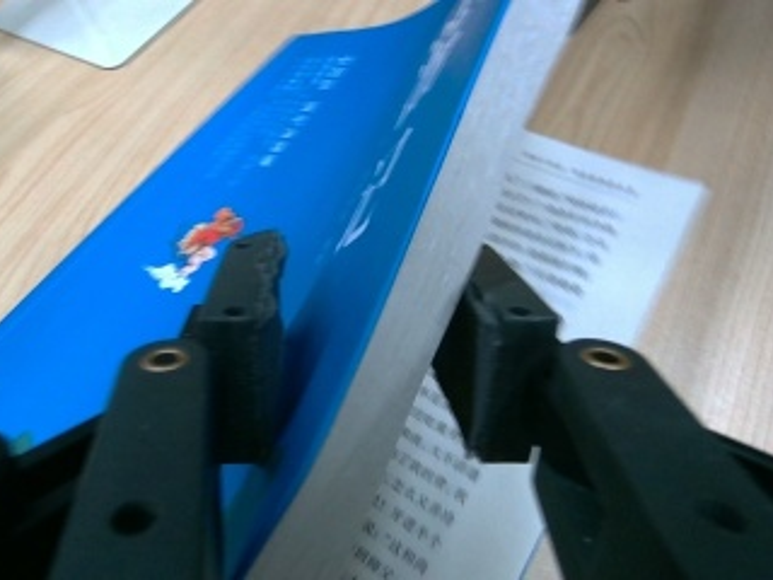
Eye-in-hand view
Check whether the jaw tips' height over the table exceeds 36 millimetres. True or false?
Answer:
true
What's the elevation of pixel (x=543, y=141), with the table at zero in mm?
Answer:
Pixel (x=543, y=141) is 0 millimetres above the table.
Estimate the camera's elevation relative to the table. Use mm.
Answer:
The camera is 164 millimetres above the table.
